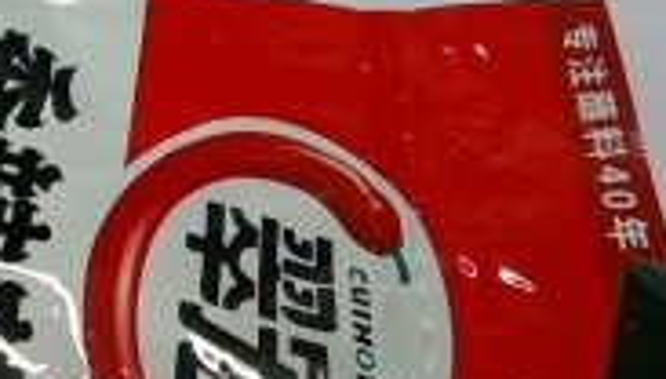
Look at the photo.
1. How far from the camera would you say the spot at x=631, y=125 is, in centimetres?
Looks like 16.8cm.
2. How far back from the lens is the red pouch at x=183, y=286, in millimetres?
133mm.
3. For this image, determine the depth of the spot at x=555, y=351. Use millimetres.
140mm.
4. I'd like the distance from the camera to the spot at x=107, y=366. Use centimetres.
Roughly 12.0cm from the viewpoint.
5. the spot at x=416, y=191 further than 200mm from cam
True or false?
false
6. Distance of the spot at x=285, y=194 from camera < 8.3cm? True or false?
false
